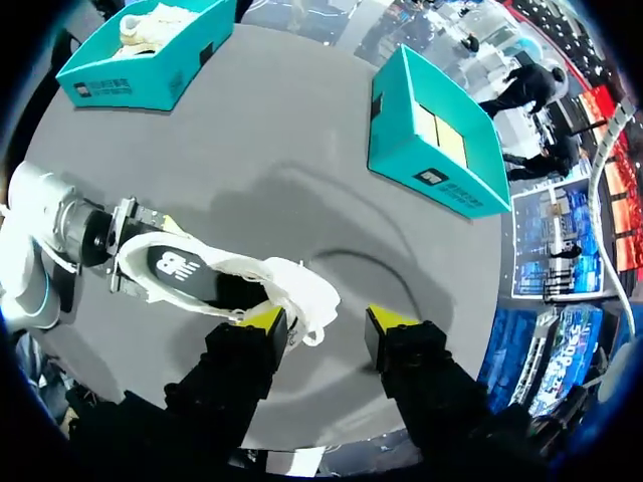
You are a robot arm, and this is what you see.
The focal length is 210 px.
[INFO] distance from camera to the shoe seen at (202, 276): 243mm
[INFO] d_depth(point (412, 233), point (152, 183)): 168mm
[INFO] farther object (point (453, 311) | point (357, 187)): Point (453, 311)
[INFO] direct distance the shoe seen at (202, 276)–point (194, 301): 37mm
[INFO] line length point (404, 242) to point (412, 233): 31mm
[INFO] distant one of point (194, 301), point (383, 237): Point (383, 237)
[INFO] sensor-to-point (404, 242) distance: 408mm
